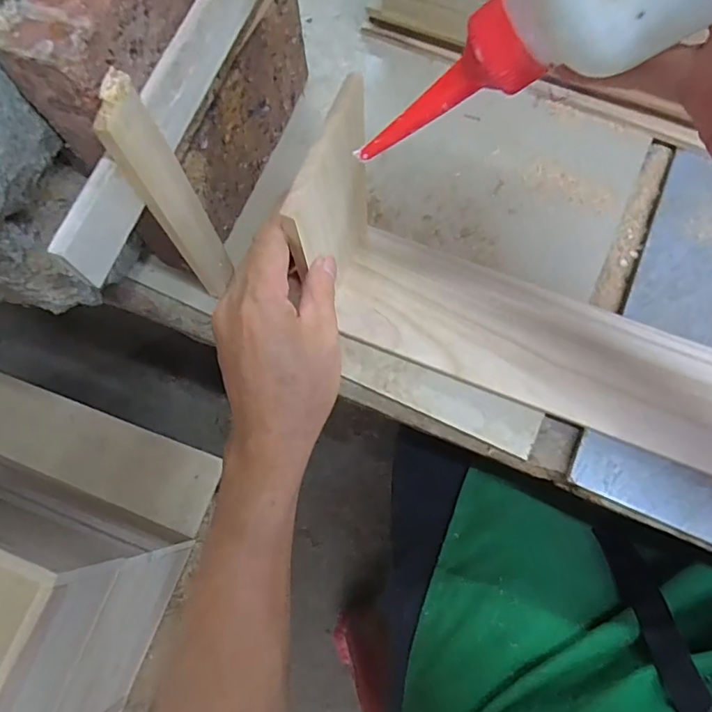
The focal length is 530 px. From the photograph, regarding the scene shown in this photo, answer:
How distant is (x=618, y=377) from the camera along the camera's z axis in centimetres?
37.7

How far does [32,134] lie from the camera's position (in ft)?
0.84

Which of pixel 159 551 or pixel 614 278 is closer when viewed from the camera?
pixel 614 278

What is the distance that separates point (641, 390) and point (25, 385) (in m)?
0.67

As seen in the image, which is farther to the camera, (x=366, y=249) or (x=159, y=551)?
(x=159, y=551)

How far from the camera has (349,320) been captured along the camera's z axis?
1.281 feet

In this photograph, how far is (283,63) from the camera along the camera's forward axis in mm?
409

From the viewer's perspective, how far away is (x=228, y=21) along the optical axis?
0.984 feet

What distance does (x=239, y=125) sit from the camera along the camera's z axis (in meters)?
0.38

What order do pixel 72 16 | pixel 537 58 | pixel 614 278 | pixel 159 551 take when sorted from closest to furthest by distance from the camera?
pixel 537 58 → pixel 72 16 → pixel 614 278 → pixel 159 551

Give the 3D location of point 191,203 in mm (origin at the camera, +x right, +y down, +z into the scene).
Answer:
(-97, -90, 312)

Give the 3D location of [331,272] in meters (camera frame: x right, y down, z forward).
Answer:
(-0.014, -0.049, 0.308)

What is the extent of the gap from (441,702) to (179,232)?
0.38m

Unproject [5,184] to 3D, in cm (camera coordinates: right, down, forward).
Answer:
(-16.8, -8.2, 25.2)

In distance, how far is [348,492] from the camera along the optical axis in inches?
40.42

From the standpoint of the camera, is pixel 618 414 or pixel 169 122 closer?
pixel 169 122

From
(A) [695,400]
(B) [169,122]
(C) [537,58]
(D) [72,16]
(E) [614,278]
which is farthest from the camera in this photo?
(E) [614,278]

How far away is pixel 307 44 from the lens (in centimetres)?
47.7

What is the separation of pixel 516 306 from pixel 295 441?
0.693ft

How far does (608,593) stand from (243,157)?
457 mm

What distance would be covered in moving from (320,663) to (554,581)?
66.8 cm

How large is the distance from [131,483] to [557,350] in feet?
1.61

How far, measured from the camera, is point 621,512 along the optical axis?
0.37 metres
